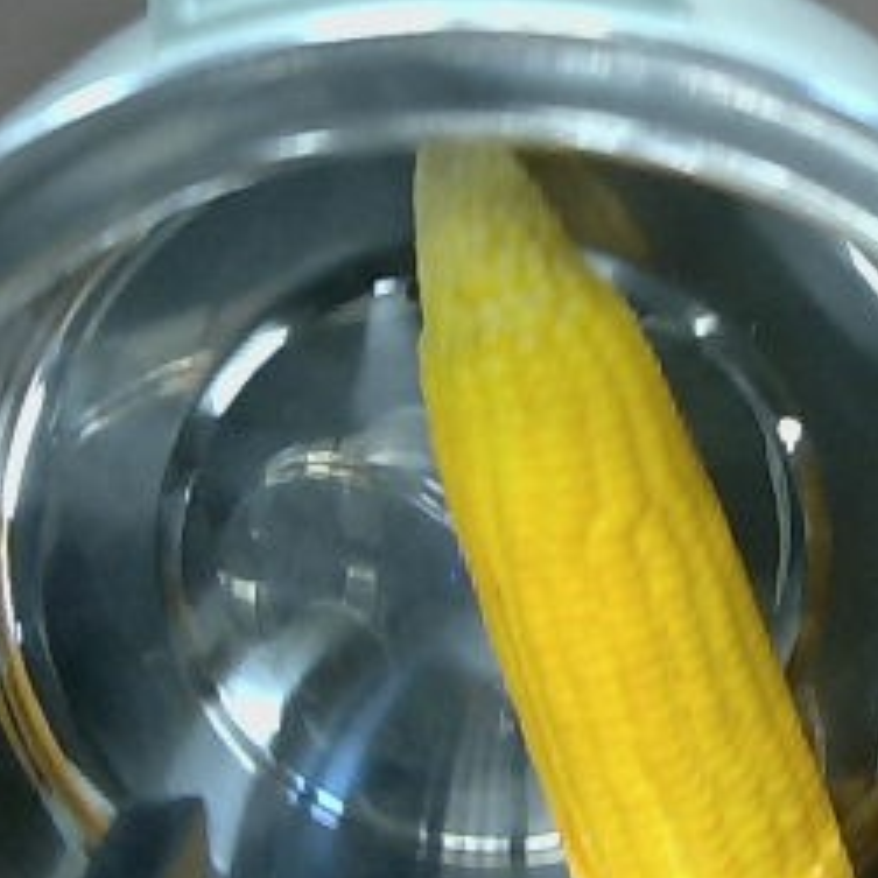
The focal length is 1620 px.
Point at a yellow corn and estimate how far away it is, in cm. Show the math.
Pixel: (676, 767)
Edges: (493, 645), (738, 561)
Apparent span = sqrt((738 - 493)^2 + (645 - 561)^2) = 259 px
True span: about 4.5 cm
Depth = focal length * true span / apparent span = 1620 * 4.5 / 259 = 28.1 cm
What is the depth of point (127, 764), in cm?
32.9
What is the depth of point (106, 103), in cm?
20.7
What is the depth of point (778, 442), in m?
0.313
